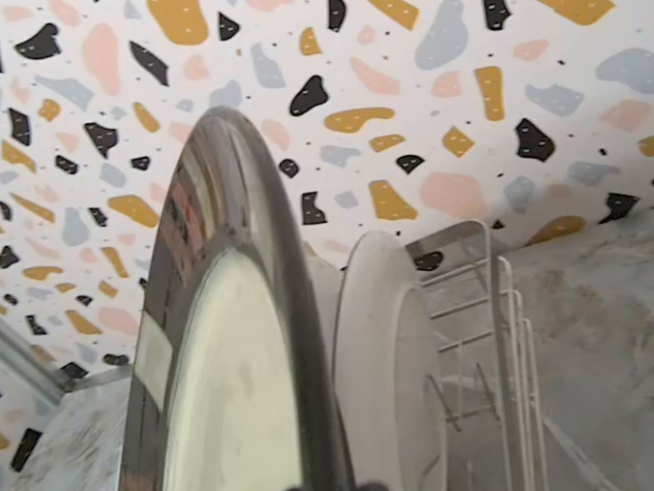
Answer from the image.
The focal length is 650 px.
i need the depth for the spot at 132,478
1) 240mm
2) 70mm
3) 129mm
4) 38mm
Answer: 1)
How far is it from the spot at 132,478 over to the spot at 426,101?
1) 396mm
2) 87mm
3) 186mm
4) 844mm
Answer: 1)
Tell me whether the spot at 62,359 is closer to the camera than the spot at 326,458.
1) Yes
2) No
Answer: 2)
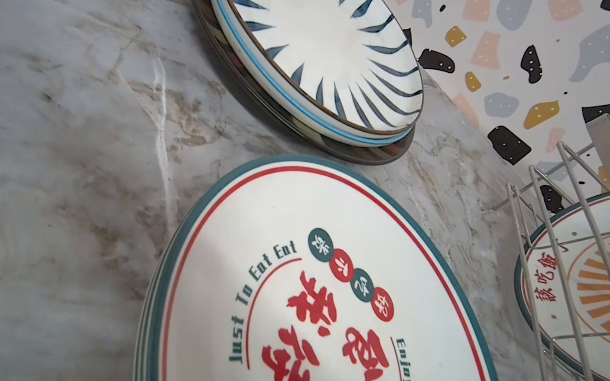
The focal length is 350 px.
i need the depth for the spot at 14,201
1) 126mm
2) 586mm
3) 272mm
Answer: 1)
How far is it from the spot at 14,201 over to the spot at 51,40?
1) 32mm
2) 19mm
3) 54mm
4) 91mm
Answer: 4)
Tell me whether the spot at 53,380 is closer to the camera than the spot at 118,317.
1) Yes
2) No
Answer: 1)
